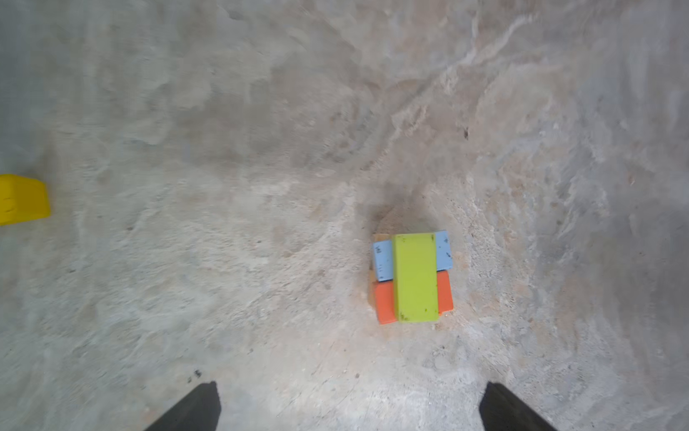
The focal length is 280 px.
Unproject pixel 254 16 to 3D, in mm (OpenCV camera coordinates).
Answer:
(-81, -167, 269)

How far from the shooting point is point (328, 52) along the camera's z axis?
27.1 cm

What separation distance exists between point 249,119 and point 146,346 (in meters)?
0.208

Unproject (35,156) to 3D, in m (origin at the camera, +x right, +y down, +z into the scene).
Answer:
(-0.262, -0.046, 0.247)

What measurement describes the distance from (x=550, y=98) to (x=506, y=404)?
0.305m

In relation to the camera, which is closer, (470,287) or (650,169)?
(470,287)

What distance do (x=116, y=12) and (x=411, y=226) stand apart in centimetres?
31.5

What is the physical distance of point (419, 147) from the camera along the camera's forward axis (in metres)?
0.270

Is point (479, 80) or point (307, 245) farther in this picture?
point (479, 80)

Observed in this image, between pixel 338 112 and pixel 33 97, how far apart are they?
258mm

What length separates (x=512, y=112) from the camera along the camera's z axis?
279 mm

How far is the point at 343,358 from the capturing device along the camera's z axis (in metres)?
0.250

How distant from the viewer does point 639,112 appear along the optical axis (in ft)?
0.944

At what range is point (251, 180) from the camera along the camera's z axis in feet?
0.845

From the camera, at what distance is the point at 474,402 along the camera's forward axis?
25.5cm

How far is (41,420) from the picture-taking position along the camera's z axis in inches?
9.07

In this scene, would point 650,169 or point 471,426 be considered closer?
point 471,426

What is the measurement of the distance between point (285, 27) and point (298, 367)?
29.1 cm

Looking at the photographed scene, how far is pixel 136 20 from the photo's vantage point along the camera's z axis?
0.859 ft

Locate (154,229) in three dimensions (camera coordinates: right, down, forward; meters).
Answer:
(-0.166, 0.013, 0.249)

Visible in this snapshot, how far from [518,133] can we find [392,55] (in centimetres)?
14.2
